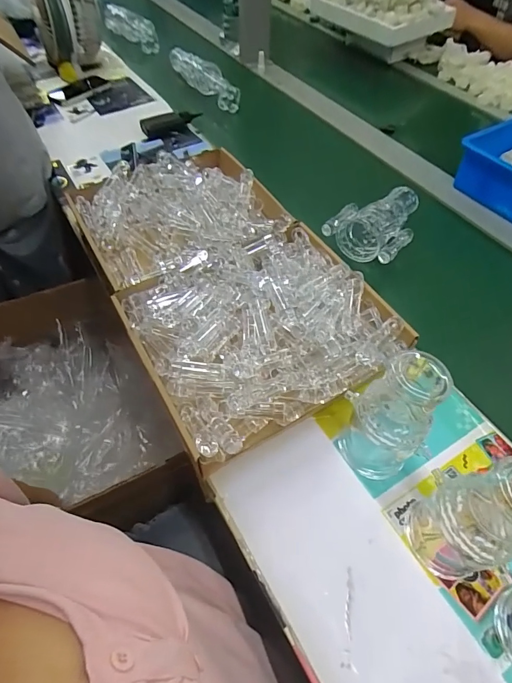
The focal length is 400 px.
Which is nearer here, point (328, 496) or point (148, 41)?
point (328, 496)

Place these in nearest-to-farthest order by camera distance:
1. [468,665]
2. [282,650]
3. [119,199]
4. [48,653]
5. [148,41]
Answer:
[48,653], [468,665], [282,650], [119,199], [148,41]

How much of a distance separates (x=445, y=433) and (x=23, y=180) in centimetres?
85.0

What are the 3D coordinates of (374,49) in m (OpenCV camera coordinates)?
(0.362, -0.894, 1.226)

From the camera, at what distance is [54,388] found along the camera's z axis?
781 mm

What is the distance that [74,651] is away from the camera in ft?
0.771

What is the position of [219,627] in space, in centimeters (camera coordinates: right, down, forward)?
(-3.9, 30.3, 42.3)

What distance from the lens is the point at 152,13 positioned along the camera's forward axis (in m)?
1.524

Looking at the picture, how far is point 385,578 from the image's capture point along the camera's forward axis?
402 millimetres

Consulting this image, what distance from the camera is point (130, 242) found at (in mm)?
673

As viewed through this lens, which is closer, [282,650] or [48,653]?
[48,653]

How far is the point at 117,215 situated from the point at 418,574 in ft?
2.124

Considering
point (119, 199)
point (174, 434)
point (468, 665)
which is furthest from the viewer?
point (174, 434)

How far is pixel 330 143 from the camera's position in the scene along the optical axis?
104.4 cm

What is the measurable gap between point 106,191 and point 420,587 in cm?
71.3

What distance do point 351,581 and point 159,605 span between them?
20.3cm

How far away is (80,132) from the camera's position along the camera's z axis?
96.3cm

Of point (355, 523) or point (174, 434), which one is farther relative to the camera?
point (174, 434)

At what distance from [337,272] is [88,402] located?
1.728ft

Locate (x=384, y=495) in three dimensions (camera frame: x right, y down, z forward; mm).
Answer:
(144, 173, 448)

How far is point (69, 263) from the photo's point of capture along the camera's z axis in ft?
2.998

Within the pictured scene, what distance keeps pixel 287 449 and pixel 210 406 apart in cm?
10.6

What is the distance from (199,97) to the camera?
108.9 centimetres
